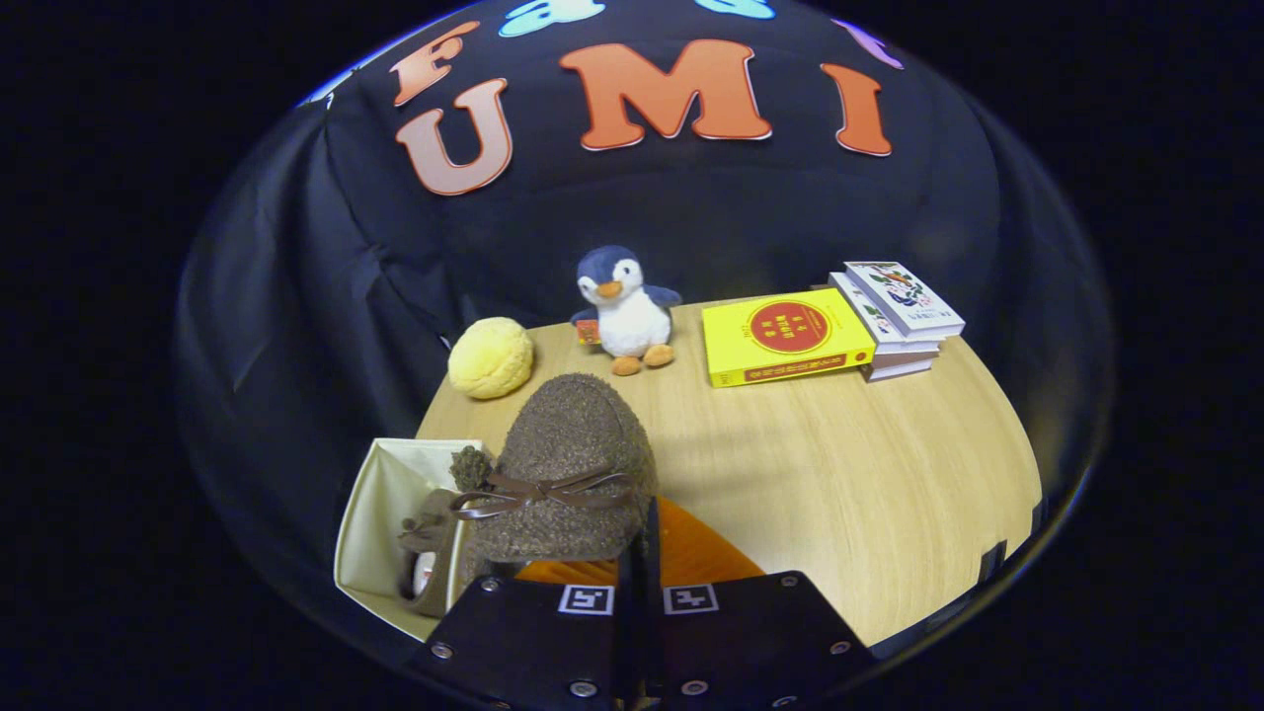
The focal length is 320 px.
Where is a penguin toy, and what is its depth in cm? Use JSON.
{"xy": [625, 310], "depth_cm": 50.6}
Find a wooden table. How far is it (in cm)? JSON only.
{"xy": [839, 464], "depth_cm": 35.6}
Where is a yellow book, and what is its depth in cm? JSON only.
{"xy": [785, 338], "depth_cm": 47.9}
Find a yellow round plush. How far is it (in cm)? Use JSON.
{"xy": [491, 355], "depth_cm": 50.0}
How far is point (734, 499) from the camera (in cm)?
35.9
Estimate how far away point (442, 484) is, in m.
0.36
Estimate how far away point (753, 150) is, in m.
0.45
